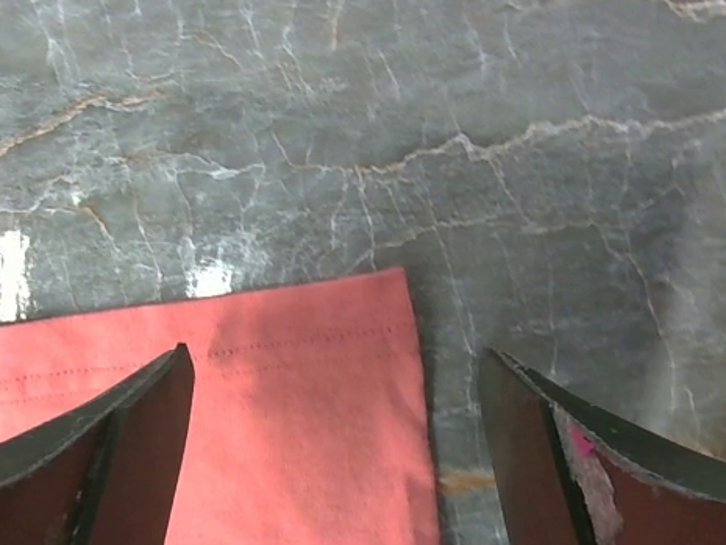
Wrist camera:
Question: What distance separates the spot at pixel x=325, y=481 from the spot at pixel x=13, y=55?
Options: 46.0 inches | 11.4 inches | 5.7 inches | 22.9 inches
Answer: 5.7 inches

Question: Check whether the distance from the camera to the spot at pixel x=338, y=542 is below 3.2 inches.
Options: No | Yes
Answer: No

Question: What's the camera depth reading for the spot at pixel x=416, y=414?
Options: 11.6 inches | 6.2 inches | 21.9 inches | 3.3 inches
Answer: 6.2 inches

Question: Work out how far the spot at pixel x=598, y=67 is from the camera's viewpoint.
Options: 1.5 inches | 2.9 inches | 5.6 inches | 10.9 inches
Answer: 5.6 inches

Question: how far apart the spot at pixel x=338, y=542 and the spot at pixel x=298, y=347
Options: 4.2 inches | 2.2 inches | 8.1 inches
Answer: 2.2 inches

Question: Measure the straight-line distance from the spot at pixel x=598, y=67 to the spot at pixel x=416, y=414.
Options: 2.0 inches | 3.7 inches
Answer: 3.7 inches

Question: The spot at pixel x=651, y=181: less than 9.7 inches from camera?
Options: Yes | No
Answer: Yes

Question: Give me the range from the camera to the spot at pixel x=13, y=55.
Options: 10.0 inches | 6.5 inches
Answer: 6.5 inches

